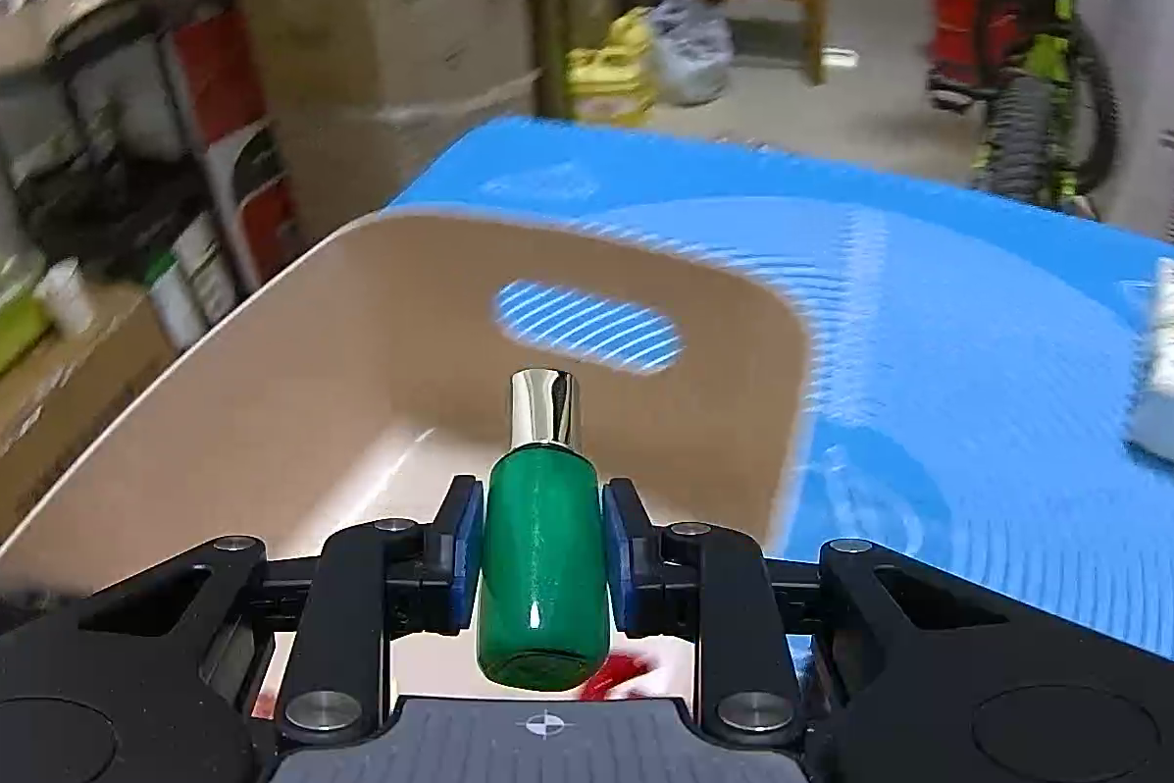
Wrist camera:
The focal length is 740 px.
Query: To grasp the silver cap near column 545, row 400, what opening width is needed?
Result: 0.013 m
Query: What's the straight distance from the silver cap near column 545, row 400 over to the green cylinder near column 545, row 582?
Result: 0.039 m
